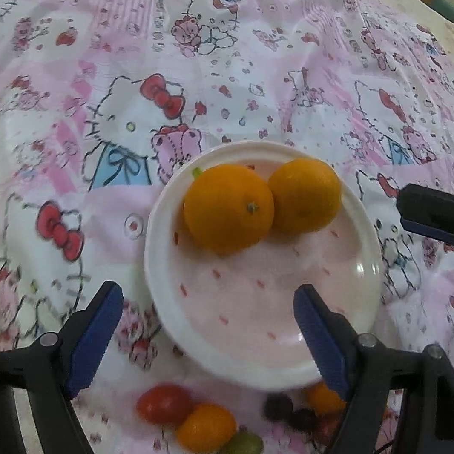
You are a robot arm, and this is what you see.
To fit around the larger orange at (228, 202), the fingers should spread 6.2 cm.
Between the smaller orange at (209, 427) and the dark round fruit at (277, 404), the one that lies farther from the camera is the dark round fruit.
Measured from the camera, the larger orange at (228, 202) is 16.3 cm away.
